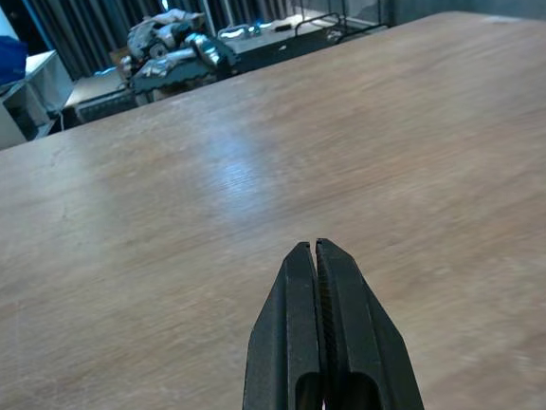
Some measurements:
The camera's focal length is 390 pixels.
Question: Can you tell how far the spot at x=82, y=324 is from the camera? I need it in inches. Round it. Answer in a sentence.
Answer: The spot at x=82, y=324 has a depth from the camera of 9 inches.

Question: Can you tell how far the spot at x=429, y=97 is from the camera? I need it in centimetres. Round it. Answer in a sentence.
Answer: The distance between the lens and the spot at x=429, y=97 is 41 centimetres.

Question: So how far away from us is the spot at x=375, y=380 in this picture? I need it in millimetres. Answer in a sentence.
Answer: From the viewpoint of this photo, the spot at x=375, y=380 is 65 millimetres away.

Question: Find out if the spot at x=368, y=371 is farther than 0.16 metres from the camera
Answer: No

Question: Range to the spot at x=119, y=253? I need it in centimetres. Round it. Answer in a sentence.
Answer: The distance from the camera to the spot at x=119, y=253 is 29 centimetres.

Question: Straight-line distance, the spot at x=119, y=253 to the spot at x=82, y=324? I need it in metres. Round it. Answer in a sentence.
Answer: The direct distance between the spot at x=119, y=253 and the spot at x=82, y=324 works out to 0.07 metres.

